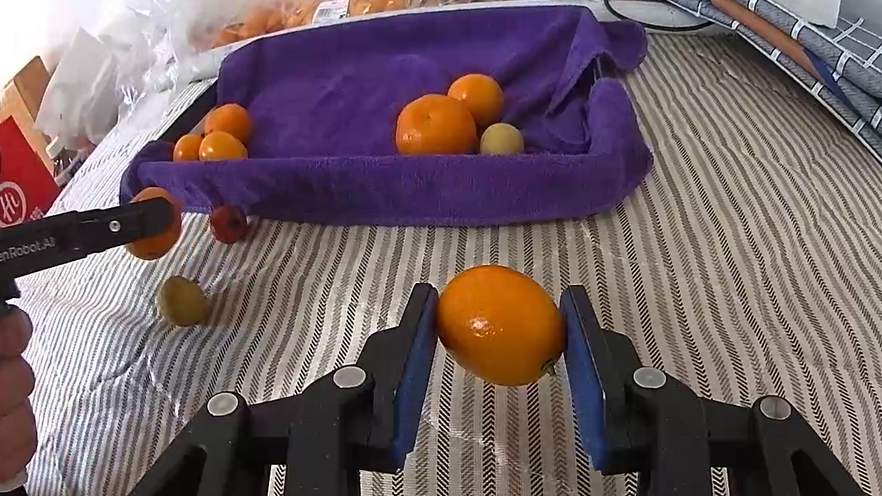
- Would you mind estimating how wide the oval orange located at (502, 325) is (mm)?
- 36 millimetres wide.
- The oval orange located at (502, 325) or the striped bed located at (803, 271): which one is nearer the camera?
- Closer: the oval orange
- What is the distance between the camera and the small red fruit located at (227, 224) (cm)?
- I'd say 20.8 centimetres.
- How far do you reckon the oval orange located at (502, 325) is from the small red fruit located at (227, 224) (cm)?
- 18.8 centimetres
